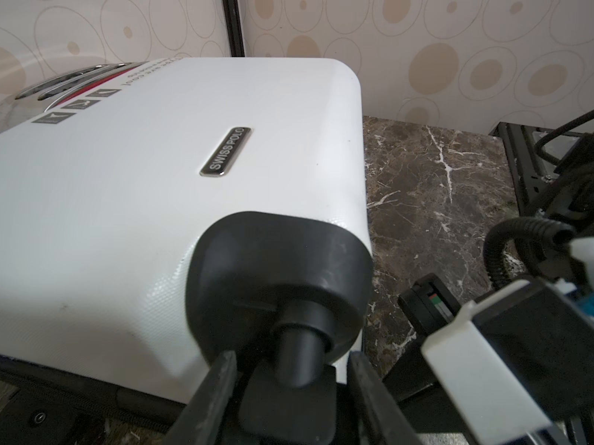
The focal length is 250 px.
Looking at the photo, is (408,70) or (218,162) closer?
(218,162)

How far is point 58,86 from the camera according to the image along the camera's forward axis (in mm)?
342

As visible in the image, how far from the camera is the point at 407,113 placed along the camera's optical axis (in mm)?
695

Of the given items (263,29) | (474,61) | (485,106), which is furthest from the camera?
(263,29)

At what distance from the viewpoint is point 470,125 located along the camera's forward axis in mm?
655

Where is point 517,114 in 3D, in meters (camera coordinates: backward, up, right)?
(-0.604, 0.238, 0.519)

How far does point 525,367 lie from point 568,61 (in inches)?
29.04

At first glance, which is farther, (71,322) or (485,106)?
(485,106)

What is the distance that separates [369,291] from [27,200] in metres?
0.18

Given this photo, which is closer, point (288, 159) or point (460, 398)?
point (460, 398)

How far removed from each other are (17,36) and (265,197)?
517mm

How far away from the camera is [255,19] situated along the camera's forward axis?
69.4 cm

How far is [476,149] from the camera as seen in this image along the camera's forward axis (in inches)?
21.75

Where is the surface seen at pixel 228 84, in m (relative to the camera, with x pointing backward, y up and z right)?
(-0.235, 0.123, -0.065)

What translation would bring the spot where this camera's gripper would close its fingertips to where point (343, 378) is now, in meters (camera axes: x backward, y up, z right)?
(-0.016, -0.015, 0.023)

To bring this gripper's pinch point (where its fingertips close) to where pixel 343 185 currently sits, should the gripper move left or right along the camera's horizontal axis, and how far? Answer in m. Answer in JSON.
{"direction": "right", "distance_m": 0.027}

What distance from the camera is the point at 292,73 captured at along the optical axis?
249 millimetres

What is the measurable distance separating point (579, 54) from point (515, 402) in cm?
74.7

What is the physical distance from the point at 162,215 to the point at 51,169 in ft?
0.33

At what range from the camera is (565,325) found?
73mm

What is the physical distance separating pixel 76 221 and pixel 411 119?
767mm

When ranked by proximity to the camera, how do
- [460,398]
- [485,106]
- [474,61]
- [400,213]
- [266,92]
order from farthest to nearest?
[485,106] > [474,61] > [400,213] > [266,92] > [460,398]

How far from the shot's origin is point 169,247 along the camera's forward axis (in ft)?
0.34

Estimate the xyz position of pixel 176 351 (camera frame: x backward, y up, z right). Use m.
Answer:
(-0.094, -0.046, -0.046)

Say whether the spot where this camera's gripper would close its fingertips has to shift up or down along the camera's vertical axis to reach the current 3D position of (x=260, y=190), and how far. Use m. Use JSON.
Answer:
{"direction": "up", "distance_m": 0.066}

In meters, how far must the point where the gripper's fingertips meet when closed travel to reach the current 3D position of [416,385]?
0.10

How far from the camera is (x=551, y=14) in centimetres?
49.1
